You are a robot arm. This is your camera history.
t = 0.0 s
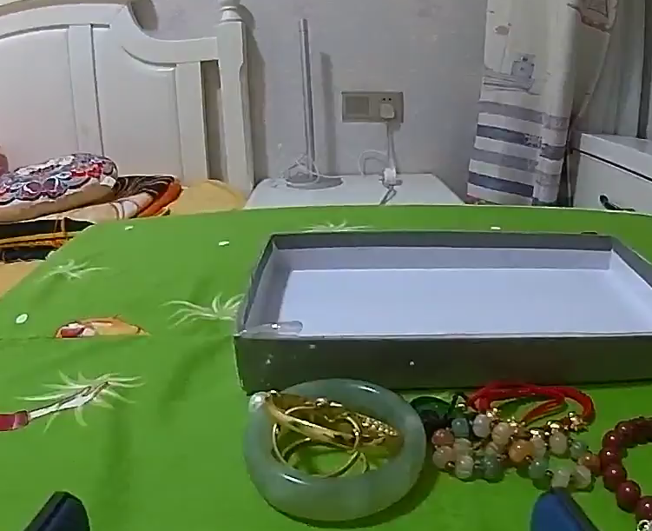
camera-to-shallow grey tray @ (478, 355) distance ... 10.2 inches
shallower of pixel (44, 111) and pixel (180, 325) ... pixel (180, 325)
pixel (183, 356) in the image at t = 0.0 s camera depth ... 12.1 inches
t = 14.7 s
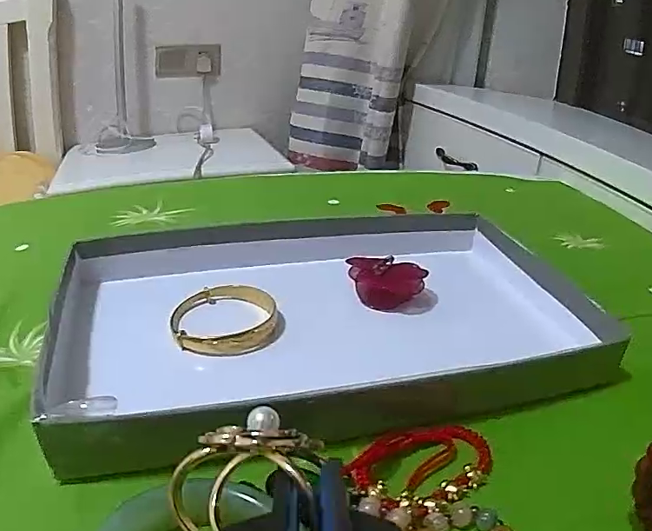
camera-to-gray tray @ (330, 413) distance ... 8.1 inches
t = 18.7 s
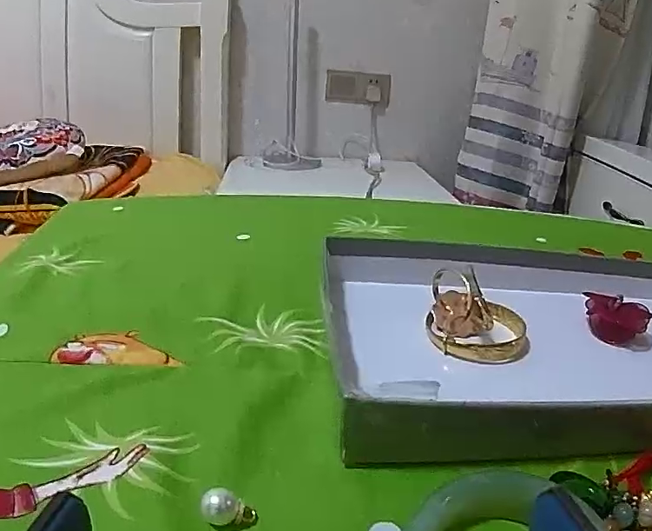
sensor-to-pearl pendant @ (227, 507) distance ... 6.6 inches
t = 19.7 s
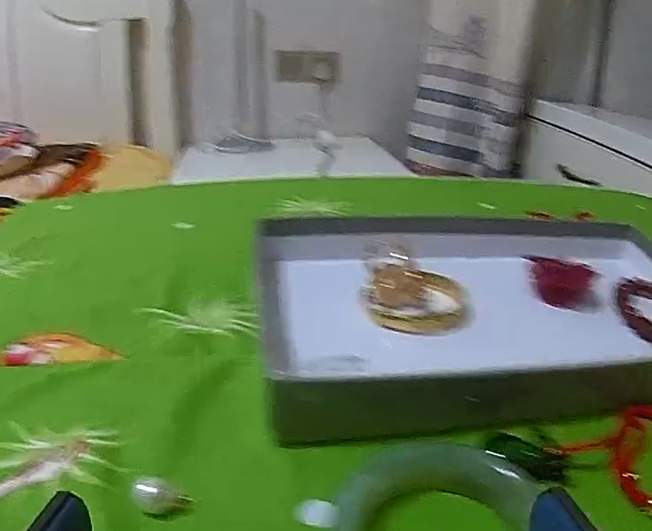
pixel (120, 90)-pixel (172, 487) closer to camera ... pixel (172, 487)
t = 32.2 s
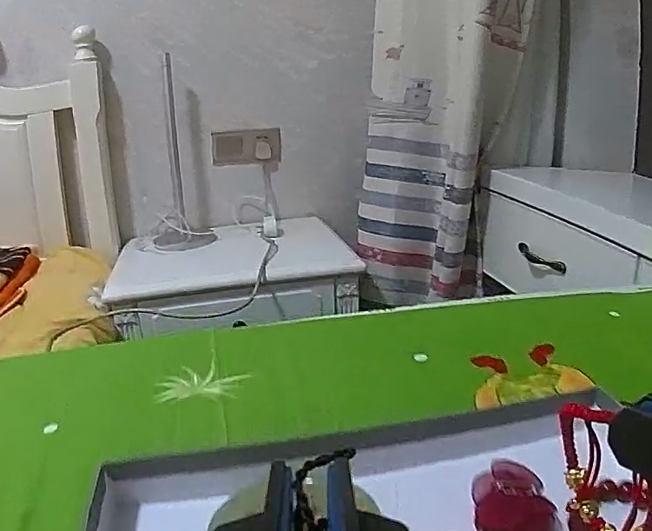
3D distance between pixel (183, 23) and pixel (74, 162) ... 17.0 inches
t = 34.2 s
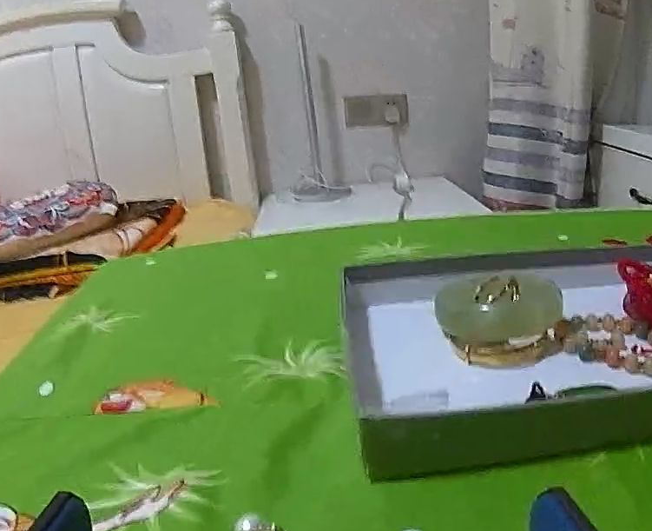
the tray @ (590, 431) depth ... 7.9 inches
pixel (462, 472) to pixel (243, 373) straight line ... 5.6 inches
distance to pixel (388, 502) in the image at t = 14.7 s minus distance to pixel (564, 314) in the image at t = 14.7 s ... -5.2 inches
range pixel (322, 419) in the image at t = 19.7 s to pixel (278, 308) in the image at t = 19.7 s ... 3.9 inches
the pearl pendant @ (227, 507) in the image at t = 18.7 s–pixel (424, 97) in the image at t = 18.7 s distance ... 55.8 inches
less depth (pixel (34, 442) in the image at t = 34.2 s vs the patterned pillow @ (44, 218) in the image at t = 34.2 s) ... pixel (34, 442) in the image at t = 34.2 s
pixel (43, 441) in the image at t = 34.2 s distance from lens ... 9.8 inches
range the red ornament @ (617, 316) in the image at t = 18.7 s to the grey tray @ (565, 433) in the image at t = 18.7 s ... 5.2 inches
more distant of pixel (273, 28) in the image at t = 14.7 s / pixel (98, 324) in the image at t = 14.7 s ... pixel (273, 28) in the image at t = 14.7 s
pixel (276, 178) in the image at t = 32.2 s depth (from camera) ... 54.2 inches
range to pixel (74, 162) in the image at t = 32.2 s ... 47.9 inches
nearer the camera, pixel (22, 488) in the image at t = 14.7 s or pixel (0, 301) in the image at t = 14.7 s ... pixel (22, 488) in the image at t = 14.7 s
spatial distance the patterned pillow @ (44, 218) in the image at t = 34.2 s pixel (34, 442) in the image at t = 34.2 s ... 35.4 inches
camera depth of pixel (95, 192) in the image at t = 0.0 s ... 44.8 inches
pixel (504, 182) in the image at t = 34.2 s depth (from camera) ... 46.3 inches
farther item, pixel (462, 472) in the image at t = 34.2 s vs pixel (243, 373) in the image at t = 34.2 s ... pixel (243, 373) in the image at t = 34.2 s
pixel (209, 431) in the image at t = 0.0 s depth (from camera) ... 9.6 inches
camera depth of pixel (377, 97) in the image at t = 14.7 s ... 39.6 inches
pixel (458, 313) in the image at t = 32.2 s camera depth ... 18.3 inches
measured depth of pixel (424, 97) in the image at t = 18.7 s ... 56.5 inches
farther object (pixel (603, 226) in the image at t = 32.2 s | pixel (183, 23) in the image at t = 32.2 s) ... pixel (183, 23) in the image at t = 32.2 s
